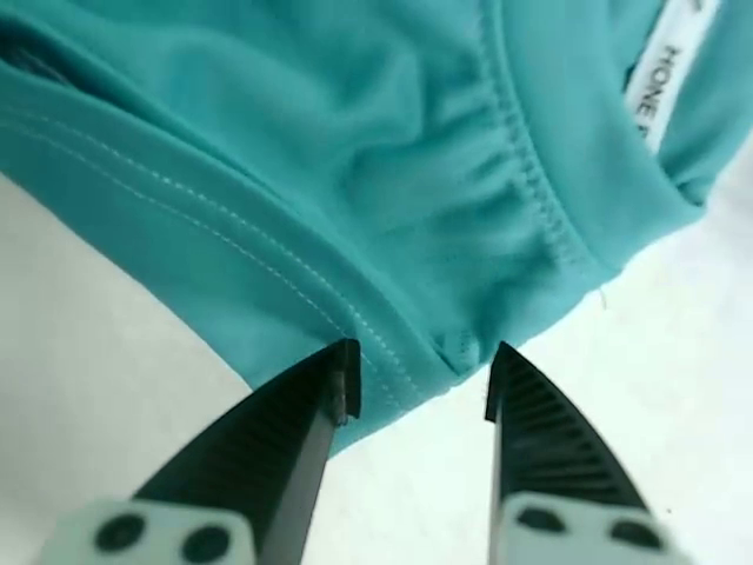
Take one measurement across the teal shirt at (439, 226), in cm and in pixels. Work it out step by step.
Physical size ≈ 13.8 cm
Edge pixels: (70, 226), (681, 226)
Size in the image = 681 - 70 = 611 px
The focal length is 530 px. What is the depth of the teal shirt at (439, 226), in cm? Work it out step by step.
Distance = focal length · physical size / size in the image = 530 · 13.8 / 611 = 12.0 cm
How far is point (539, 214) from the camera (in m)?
0.117
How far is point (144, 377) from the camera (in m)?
0.143
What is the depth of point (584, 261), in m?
0.118
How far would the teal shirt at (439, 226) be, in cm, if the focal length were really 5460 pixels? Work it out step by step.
Distance = focal length · physical size / size in the image = 5460 · 13.8 / 611 = 123.3 cm
